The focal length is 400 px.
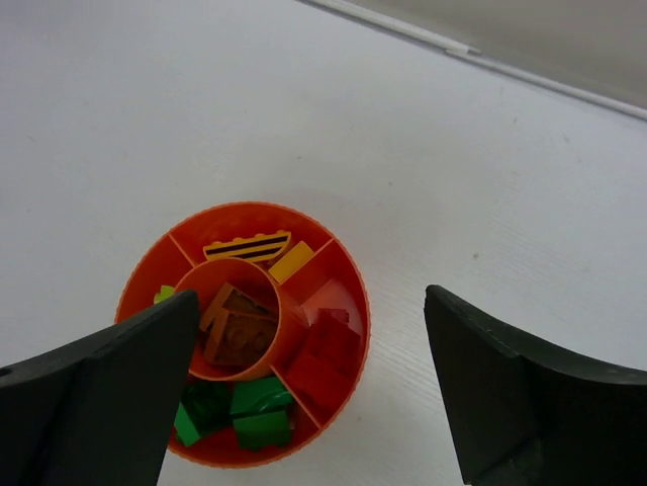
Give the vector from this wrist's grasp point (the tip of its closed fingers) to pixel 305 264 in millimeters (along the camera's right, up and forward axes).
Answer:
(-7, 8, 93)

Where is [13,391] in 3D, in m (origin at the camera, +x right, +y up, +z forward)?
(-0.049, -0.023, 0.062)

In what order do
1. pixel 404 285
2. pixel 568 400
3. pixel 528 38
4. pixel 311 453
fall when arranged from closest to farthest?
pixel 568 400
pixel 311 453
pixel 404 285
pixel 528 38

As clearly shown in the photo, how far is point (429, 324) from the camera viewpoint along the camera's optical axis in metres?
0.14

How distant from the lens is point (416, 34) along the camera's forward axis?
0.40 m

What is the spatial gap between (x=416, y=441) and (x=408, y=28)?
37.9cm

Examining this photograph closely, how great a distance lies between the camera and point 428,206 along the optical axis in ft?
1.09

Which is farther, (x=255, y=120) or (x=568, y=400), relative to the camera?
(x=255, y=120)

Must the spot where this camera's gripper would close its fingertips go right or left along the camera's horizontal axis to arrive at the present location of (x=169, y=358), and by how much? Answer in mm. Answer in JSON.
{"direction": "left", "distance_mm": 42}

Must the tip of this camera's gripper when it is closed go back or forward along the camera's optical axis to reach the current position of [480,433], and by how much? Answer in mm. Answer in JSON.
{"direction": "back", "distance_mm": 52}

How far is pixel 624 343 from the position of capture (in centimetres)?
28.4

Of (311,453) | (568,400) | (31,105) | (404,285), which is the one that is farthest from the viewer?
(31,105)

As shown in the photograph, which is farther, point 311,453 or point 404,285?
point 404,285

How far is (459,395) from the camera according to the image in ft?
0.37

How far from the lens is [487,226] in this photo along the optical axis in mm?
322

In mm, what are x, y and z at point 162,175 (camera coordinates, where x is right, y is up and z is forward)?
(-152, 65, 370)

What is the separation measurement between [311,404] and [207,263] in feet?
0.30

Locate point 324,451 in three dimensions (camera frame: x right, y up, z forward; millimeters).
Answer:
(-1, -146, 283)

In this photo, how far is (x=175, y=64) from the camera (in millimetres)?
412

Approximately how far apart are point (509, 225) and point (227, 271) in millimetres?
227

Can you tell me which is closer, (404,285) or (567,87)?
(404,285)

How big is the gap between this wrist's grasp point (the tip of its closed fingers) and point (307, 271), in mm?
102

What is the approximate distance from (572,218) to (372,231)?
160mm

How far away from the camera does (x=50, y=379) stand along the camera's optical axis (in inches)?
2.81

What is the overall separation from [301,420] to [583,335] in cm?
21.5

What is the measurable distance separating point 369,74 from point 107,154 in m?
0.27

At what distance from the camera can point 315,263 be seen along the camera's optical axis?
248 mm
